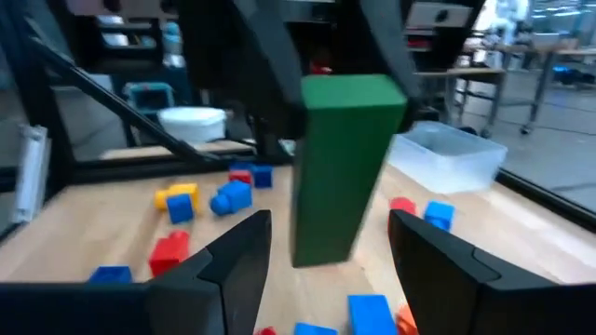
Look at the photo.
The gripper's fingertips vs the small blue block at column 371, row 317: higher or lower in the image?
Higher.
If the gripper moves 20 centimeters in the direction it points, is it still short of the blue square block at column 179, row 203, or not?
Yes.
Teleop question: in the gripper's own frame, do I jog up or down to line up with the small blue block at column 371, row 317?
Down.
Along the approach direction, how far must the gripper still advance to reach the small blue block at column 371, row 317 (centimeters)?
Approximately 7.9 centimeters.
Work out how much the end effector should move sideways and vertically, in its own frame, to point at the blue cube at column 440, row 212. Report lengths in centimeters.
Right by 15.9 centimeters; down by 12.2 centimeters.
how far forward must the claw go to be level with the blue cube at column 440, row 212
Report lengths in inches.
Approximately 9.0 inches.
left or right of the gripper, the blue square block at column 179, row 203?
Left.
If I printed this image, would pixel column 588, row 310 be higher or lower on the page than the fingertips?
Lower.
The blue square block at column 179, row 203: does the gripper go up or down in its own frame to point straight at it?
Down.
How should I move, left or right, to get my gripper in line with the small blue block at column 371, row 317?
Right.
